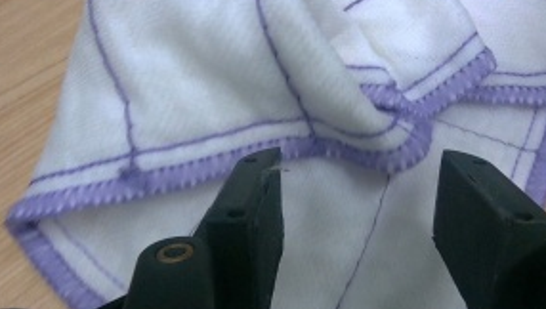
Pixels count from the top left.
Of the cloth at x=338, y=75 and the point at x=499, y=247, the one sitting further away is the cloth at x=338, y=75.
The distance between the lens and the point at x=140, y=243 is 12cm.
The depth of the point at x=401, y=281 is 11cm.
The point at x=325, y=50 has a depth from the camera of 10cm.
The camera sees the point at x=314, y=98 at a depth of 11cm.
Of the point at x=407, y=35 and the point at x=209, y=235, the lower depth value goes to the point at x=209, y=235.
The Euclidean distance from the cloth at x=338, y=75 to the point at x=407, y=35 measures 4cm.
